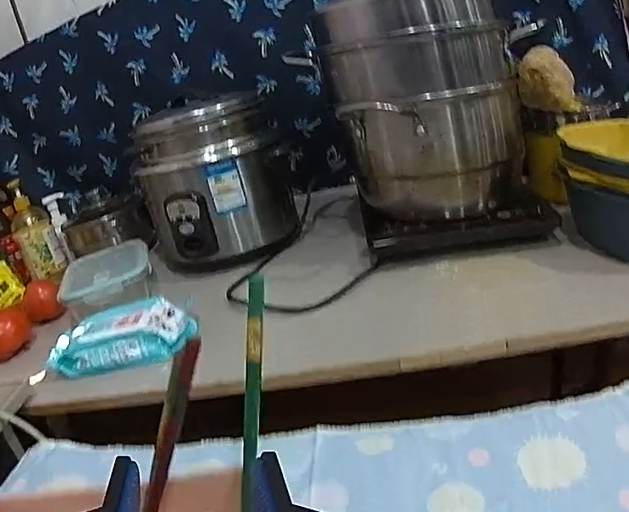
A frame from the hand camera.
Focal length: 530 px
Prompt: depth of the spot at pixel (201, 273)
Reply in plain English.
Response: The range from the camera to the spot at pixel (201, 273) is 83.5cm.

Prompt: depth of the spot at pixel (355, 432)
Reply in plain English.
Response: The range from the camera to the spot at pixel (355, 432) is 47.0cm.

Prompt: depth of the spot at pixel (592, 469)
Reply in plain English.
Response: The range from the camera to the spot at pixel (592, 469) is 36.3cm.

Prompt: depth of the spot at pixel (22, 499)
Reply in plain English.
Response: The range from the camera to the spot at pixel (22, 499) is 23.5cm.

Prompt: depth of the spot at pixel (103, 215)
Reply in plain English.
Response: The range from the camera to the spot at pixel (103, 215) is 97.7cm.

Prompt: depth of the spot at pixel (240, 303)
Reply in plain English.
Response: The range from the camera to the spot at pixel (240, 303) is 71.1cm.

